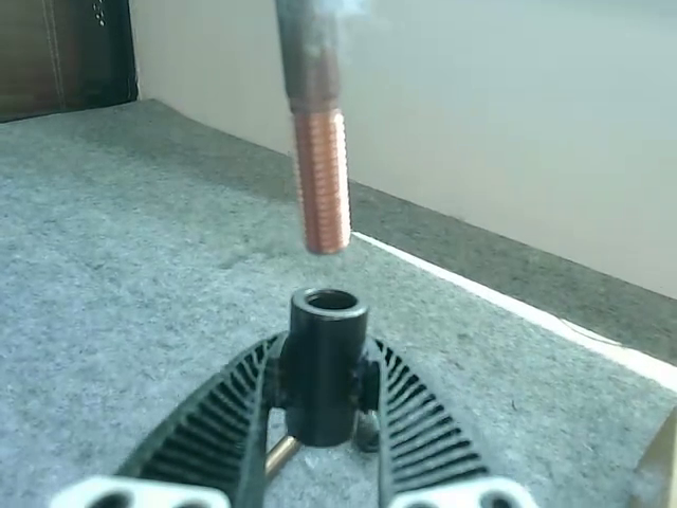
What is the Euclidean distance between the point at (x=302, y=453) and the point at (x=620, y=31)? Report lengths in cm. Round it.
38 cm
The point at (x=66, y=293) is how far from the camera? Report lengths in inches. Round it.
13 in
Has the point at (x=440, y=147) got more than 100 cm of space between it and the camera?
Nope
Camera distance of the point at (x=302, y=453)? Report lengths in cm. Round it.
25 cm
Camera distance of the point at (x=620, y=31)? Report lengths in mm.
369 mm
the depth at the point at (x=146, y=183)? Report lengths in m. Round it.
0.49 m
